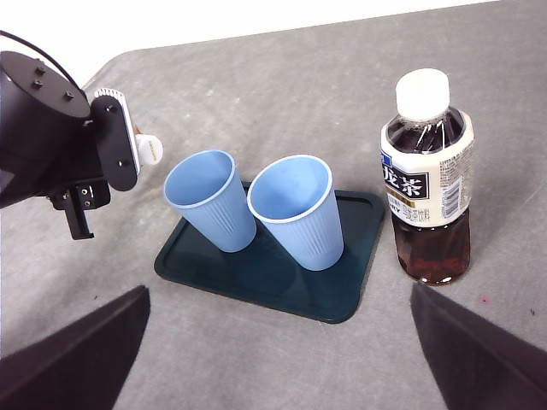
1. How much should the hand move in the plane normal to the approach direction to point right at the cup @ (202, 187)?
93 millimeters left; 74 millimeters down
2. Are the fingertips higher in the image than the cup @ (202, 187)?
no
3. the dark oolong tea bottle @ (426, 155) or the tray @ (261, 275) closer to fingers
the dark oolong tea bottle
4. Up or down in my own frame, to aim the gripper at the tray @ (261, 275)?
down
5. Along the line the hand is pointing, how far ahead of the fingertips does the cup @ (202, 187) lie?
327 millimeters
